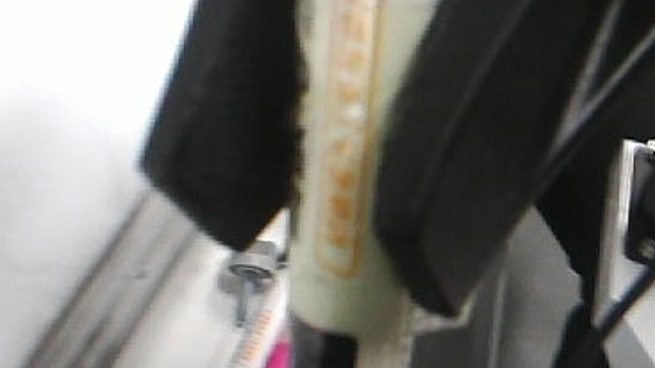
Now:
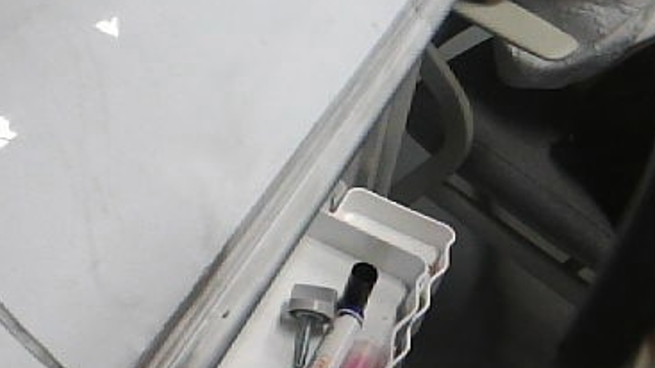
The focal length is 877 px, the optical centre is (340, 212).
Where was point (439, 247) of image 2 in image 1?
hidden
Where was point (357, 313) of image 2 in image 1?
hidden
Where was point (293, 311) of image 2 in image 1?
[232, 267]
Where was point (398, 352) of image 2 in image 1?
hidden
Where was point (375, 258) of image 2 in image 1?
hidden
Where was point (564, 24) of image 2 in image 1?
out of view
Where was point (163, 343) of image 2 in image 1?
[73, 309]
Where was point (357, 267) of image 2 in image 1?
hidden
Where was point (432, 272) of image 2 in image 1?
hidden
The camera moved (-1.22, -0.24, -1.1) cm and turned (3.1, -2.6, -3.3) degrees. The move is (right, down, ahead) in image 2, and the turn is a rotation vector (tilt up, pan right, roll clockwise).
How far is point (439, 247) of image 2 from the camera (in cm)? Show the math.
Match in image 1: hidden, so can't triangulate
Depth by eye ≈ 63.8 cm
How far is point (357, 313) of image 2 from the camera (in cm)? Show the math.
Match in image 1: hidden, so can't triangulate
Depth by eye ≈ 48.2 cm
